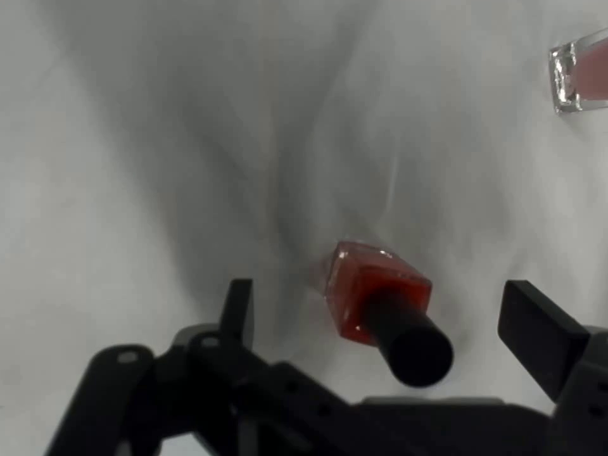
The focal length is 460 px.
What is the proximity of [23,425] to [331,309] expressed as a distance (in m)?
0.143

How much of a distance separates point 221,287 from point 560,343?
12.4 centimetres

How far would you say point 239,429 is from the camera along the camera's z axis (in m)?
0.097

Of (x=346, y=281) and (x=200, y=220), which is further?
(x=200, y=220)

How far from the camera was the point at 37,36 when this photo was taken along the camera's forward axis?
0.173 meters

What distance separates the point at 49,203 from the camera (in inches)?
7.22

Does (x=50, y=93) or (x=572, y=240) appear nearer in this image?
(x=50, y=93)

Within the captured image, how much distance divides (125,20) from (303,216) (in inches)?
3.99

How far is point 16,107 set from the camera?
0.177 metres

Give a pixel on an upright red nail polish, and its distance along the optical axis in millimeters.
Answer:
(356,298), 156 millimeters

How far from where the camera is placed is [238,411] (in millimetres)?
96

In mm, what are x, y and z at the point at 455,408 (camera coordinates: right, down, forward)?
(31, 37, 95)

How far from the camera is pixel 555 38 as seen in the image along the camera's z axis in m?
0.188

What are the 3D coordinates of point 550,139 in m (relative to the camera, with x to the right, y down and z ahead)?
(0.101, -0.036, 0.195)

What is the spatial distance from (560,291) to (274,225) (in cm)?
12.8

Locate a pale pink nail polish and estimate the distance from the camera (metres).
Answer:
(605, 66), 0.162 metres

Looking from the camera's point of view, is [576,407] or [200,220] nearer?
[576,407]

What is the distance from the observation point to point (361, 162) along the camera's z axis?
0.625ft

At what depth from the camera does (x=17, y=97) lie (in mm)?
176
